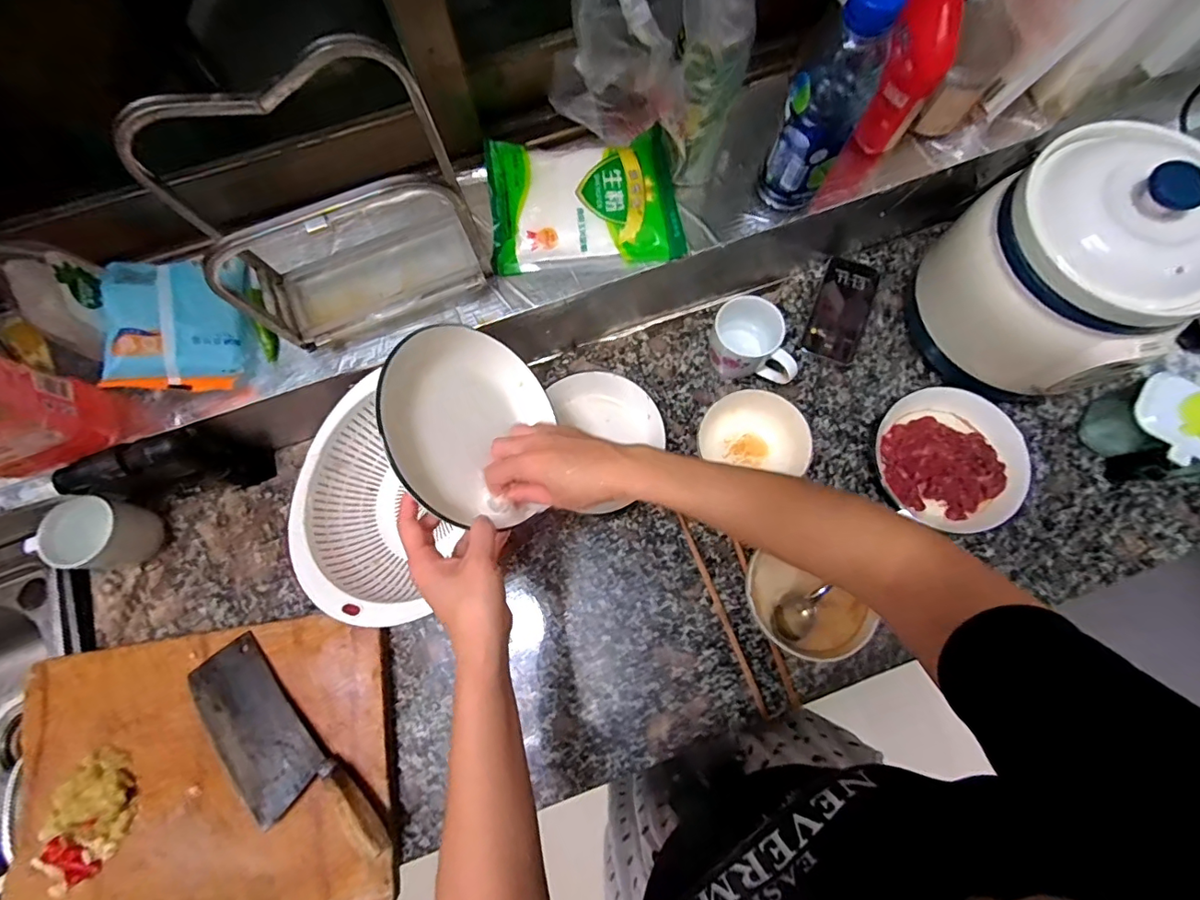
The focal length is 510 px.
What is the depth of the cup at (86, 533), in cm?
59.7
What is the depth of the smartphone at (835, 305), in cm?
68.2
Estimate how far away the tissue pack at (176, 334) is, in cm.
53.2
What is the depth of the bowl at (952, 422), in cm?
61.6
